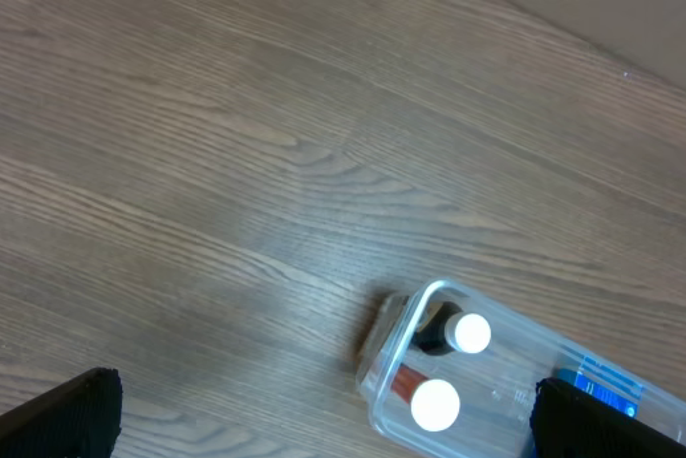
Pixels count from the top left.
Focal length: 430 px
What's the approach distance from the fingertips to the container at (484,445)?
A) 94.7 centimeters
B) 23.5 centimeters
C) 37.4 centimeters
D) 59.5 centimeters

B)

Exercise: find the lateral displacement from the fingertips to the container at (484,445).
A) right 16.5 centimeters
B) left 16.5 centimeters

A)

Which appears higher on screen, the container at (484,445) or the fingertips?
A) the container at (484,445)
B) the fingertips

B)

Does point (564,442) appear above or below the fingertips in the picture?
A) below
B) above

A)

